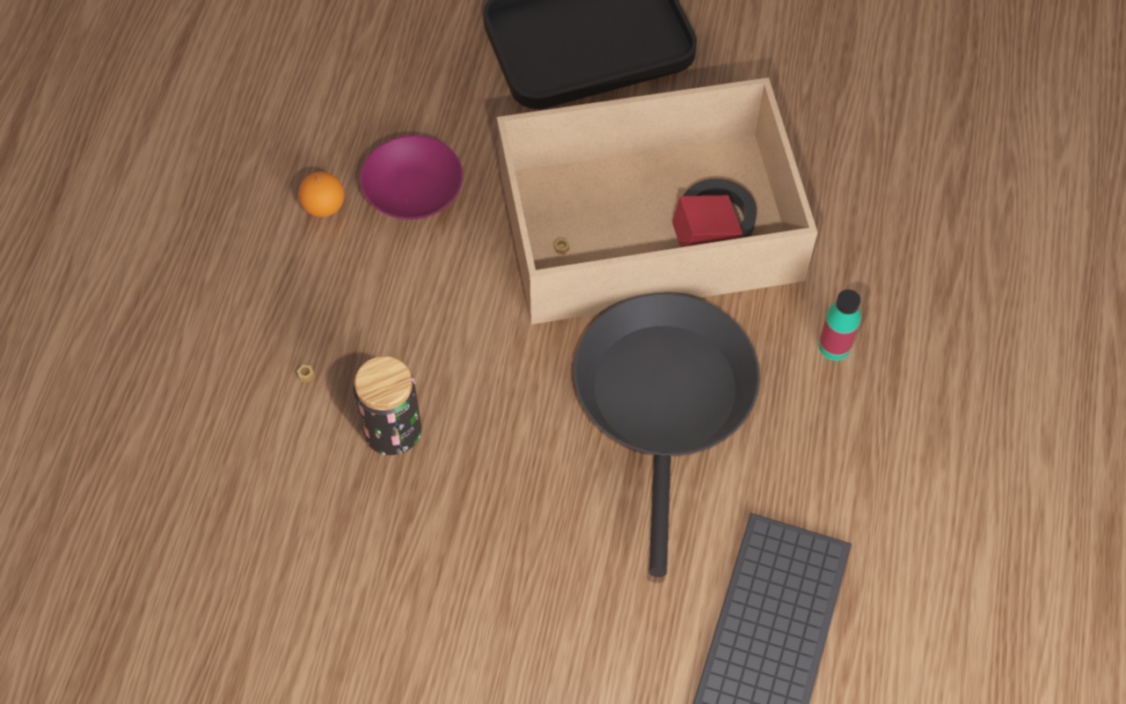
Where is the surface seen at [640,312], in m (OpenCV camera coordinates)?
(0.104, -0.052, 2.138)

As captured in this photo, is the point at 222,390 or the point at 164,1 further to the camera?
the point at 164,1

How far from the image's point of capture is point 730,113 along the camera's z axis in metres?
2.25

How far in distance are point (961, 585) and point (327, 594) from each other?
78.0 cm

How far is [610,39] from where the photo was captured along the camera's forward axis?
2.40 metres

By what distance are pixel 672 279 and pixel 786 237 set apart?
0.16 m

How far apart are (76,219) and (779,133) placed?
3.221 feet

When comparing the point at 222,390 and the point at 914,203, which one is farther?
the point at 914,203

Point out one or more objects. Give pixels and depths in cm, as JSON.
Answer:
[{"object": "pan", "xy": [666, 385], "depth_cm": 210.8}, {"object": "bowl", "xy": [412, 177], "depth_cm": 227.1}]

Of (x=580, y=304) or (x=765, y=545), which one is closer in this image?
(x=765, y=545)

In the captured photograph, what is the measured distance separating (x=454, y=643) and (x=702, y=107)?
82.0 centimetres

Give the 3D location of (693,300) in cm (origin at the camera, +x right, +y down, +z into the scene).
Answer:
(17.3, -6.8, 212.6)

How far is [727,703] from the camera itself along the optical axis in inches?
74.21

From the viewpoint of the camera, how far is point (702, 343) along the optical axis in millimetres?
2139

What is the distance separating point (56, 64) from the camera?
2374 millimetres

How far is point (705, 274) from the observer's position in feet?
6.98

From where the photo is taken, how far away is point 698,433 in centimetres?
207.4

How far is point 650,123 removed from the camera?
2.24 metres
